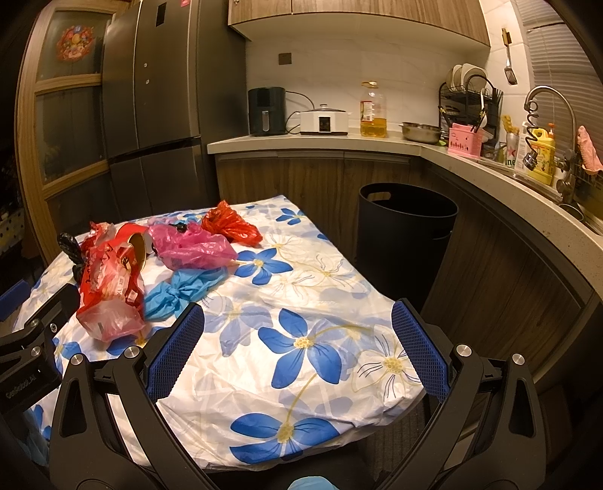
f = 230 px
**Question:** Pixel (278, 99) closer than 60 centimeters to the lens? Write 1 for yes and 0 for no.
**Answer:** 0

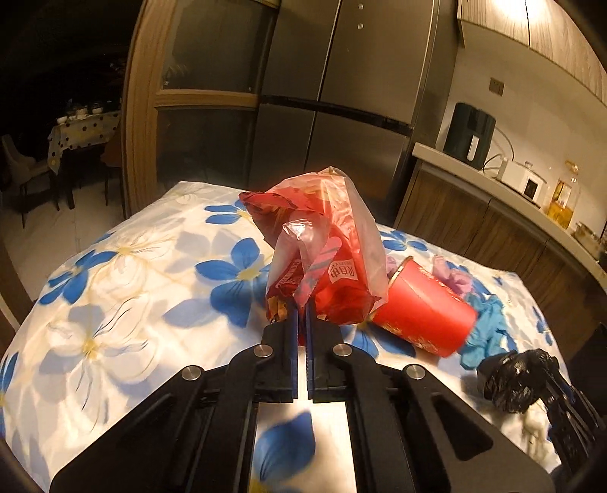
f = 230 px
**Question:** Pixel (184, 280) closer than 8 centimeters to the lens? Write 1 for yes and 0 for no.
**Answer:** 0

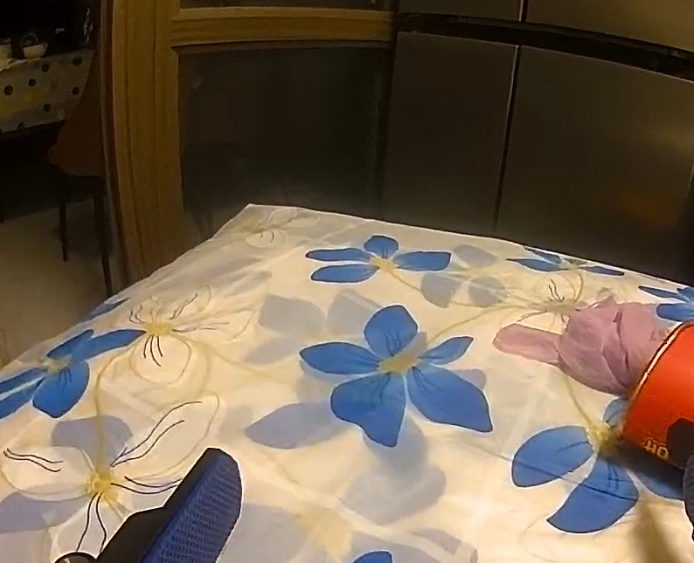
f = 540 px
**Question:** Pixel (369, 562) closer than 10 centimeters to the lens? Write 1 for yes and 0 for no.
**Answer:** 0

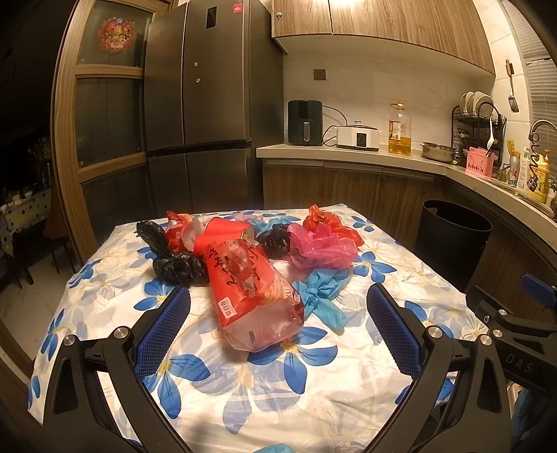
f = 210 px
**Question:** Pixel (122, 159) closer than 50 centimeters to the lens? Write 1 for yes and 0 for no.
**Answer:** 0

